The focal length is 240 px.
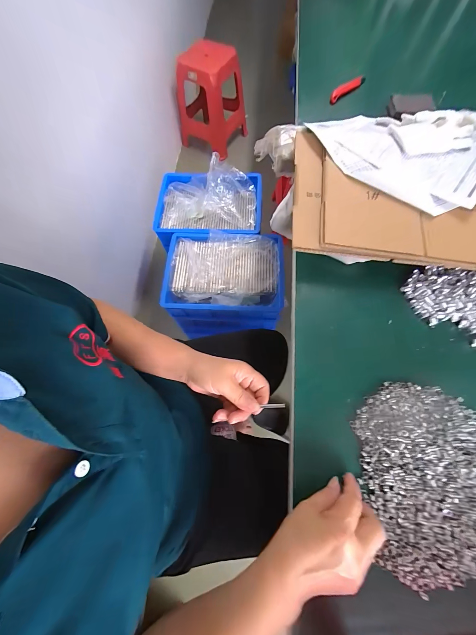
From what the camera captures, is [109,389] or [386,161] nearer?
[109,389]

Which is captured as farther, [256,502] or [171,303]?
[171,303]

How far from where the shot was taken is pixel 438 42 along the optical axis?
1118 mm

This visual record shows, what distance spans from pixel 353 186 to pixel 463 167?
208 millimetres

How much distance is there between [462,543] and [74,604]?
16.52 inches

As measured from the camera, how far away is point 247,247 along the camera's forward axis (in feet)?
2.823

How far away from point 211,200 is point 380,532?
931 mm

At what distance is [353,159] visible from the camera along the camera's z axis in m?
0.451

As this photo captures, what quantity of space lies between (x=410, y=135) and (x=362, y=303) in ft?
1.160

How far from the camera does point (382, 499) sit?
1.020ft

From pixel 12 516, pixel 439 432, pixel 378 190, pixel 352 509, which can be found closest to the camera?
pixel 12 516

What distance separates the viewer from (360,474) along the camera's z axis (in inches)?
12.87

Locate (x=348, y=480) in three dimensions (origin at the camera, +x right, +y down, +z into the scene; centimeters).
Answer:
(14.0, 20.7, 30.3)

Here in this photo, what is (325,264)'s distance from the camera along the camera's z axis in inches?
18.20

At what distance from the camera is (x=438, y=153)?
1.481 ft

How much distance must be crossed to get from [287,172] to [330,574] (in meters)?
0.656

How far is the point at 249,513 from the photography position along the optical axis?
522 mm

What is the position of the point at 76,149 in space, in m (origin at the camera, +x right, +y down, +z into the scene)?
(-0.628, -0.653, 0.928)

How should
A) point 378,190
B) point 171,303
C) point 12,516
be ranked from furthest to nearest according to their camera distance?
point 171,303 > point 378,190 > point 12,516

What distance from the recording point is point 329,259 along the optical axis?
460 millimetres

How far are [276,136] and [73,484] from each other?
0.661 m

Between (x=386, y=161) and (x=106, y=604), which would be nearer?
(x=106, y=604)

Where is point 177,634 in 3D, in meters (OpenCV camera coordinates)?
(-0.063, 0.332, 0.250)
